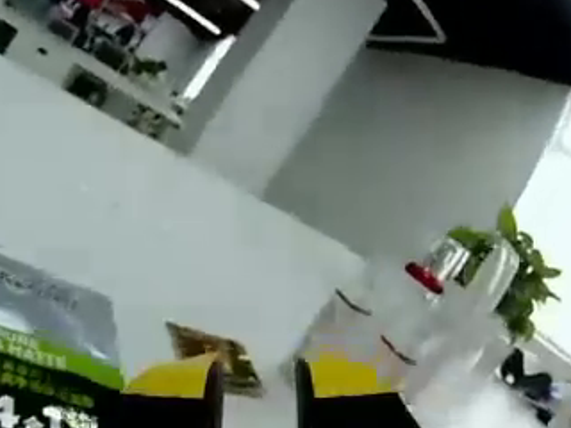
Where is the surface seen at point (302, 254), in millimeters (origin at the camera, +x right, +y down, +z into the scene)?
(36, 84, 791)

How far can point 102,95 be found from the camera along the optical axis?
10.587 feet

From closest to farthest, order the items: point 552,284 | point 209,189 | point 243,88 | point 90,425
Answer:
point 90,425
point 209,189
point 552,284
point 243,88

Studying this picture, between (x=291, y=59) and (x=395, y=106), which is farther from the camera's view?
(x=395, y=106)

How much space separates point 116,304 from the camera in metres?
0.23

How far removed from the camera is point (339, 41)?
8.828 ft

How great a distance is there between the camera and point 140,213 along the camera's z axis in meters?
0.41

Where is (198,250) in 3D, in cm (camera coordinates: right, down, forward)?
(-10.0, 4.3, 43.1)

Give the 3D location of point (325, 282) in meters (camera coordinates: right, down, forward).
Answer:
(0.073, 0.124, 0.673)

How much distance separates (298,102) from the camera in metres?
2.75

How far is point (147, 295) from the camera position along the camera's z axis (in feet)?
0.89

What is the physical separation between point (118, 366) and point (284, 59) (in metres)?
2.67

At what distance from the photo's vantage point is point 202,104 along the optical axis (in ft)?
8.90

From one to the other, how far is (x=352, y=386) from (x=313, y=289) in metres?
0.50

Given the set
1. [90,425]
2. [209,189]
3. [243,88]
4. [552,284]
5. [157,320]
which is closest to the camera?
[90,425]

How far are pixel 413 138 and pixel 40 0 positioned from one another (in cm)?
427.0

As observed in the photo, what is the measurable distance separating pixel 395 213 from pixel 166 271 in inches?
101.68

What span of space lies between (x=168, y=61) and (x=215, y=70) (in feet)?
7.27

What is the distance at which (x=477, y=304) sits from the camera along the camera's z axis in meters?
0.27

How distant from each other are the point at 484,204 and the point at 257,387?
95.46 inches

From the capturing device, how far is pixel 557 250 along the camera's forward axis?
1.83 metres

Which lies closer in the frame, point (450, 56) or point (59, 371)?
point (59, 371)
